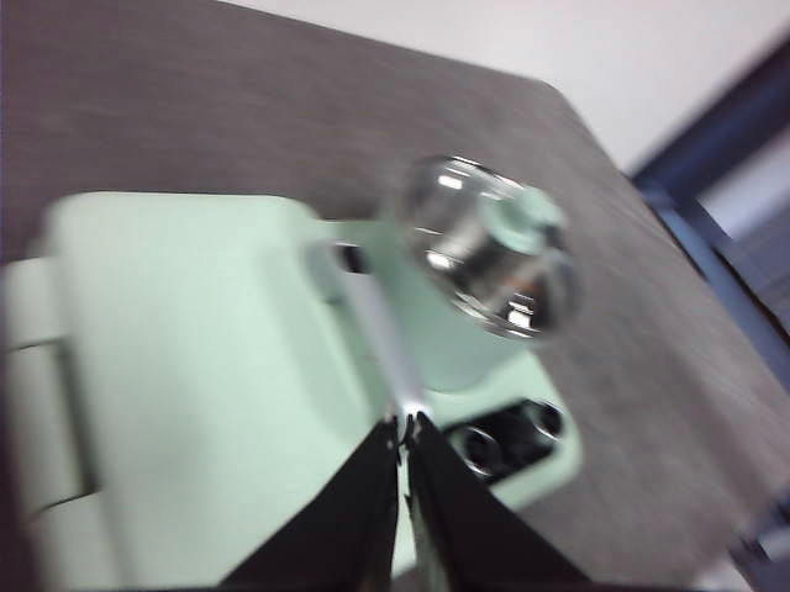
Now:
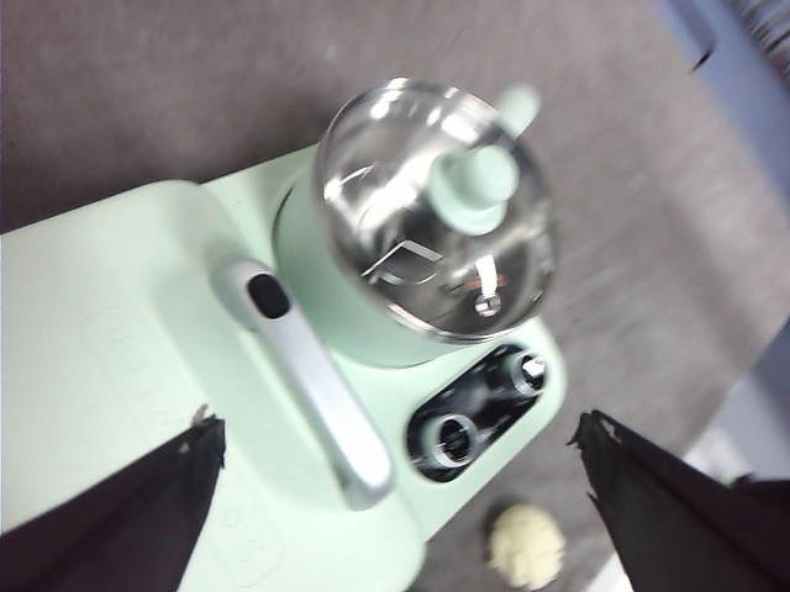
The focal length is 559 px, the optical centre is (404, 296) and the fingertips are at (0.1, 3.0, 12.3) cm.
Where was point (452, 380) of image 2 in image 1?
[482, 415]
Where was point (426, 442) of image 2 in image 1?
[455, 448]
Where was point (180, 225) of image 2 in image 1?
[284, 222]
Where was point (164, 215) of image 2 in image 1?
[273, 213]
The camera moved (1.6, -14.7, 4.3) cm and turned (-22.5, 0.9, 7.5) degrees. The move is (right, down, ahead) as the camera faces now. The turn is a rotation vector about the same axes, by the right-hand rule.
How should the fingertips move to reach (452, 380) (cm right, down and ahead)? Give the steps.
In image 1: (482, 415)
Lens distortion: small
With the camera's turn undone = (482, 415) rotated by (22.5, -0.9, -7.5) degrees = (473, 183)
Parallax in y = 183 - 380 = -197 px
Pixels from centre = 183 - 296 = -113 px
Depth = (focal length * move down - pixels from centre * move ahead) / parallax = (559 * (-14.7) - (-113) * 4.3) / (-197) = (-8217.3 - (-485.9)) / (-197) = -7731.4 / (-197) = 39.2 cm
Right of the camera = (x - centre x) * depth / focal length = (452 - 404) * 39.2 / 559 = 3.4 cm
Down from the camera = (y - centre y) * depth / focal length = (380 - 296) * 39.2 / 559 = 5.9 cm
From the fingertips = (right, down, depth) - fingertips = (3.4, 5.9, 39.2) - (0.1, 3.0, 12.3) = (3.3, 2.9, 26.9) cm
Between the fingers? no
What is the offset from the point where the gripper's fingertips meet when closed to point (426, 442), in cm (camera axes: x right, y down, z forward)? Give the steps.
In image 1: (455, 448)
Lens distortion: small
With the camera's turn undone = (455, 448) rotated by (22.5, -0.9, -7.5) degrees = (450, 218)
Parallax in y = 218 - 442 = -224 px
Pixels from centre = 218 - 296 = -78 px
Depth = (focal length * move down - pixels from centre * move ahead) / parallax = (559 * (-14.7) - (-78) * 4.3) / (-224) = (-8217.3 - (-335.4)) / (-224) = -7881.9 / (-224) = 35.2 cm
Right of the camera = (x - centre x) * depth / focal length = (426 - 404) * 35.2 / 559 = 1.4 cm
Down from the camera = (y - centre y) * depth / focal length = (442 - 296) * 35.2 / 559 = 9.2 cm
From the fingertips = (right, down, depth) - fingertips = (1.4, 9.2, 35.2) - (0.1, 3.0, 12.3) = (1.3, 6.2, 22.9) cm
Between the fingers? no
